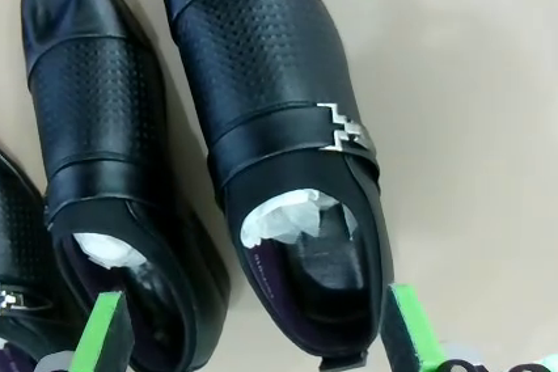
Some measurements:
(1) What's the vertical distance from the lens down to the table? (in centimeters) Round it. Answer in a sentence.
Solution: The camera is at 29 centimetres.
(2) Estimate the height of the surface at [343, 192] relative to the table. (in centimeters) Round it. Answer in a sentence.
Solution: Its height is 9 centimetres.
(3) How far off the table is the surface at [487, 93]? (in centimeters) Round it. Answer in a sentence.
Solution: It's 0 centimetres up.
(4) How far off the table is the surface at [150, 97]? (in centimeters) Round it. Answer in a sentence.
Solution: Its height is 3 centimetres.
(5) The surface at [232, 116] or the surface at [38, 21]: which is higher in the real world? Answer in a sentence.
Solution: The surface at [232, 116] is higher.
